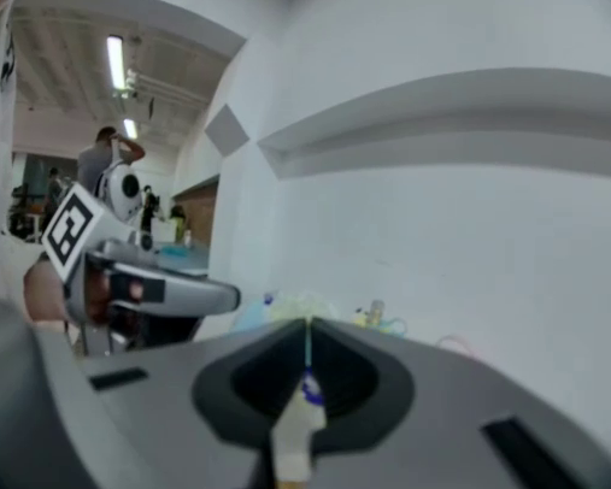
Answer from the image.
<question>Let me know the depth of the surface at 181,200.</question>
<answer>About 338.5cm.</answer>
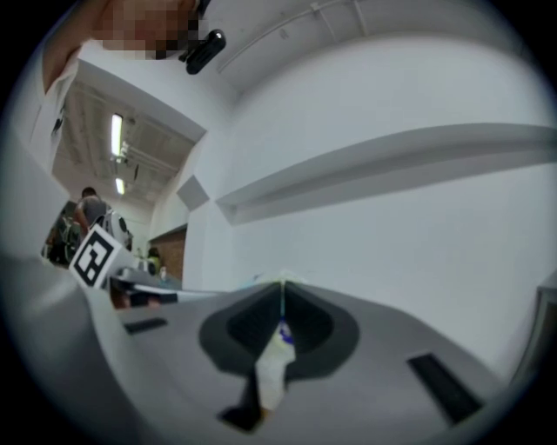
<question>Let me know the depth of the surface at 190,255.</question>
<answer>About 83.4cm.</answer>
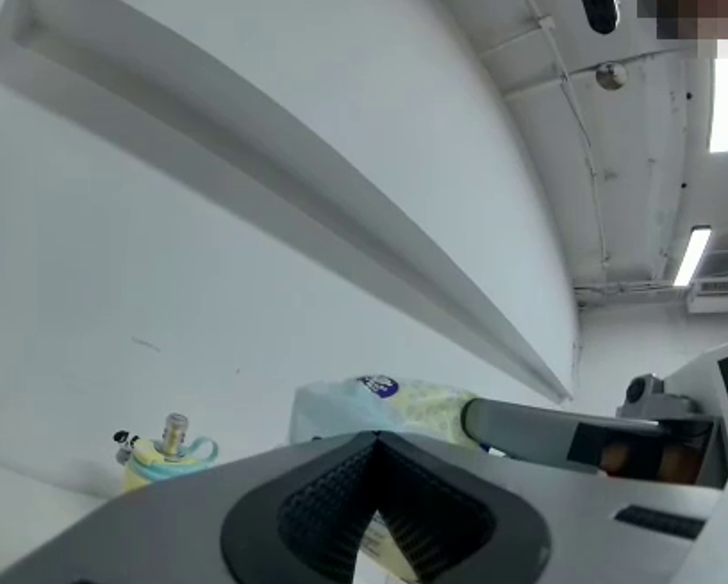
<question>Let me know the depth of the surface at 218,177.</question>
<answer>About 47.6cm.</answer>
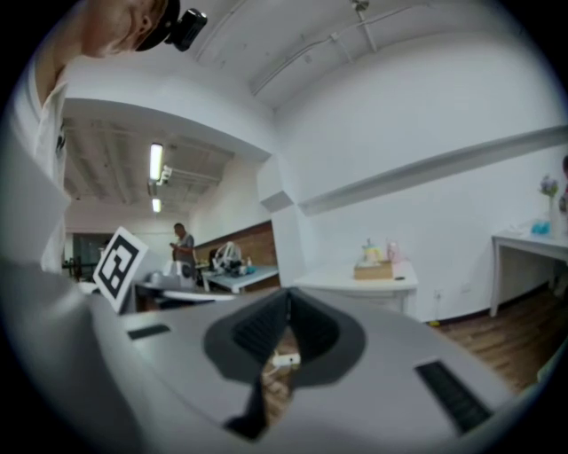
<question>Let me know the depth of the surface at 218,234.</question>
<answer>About 297.6cm.</answer>
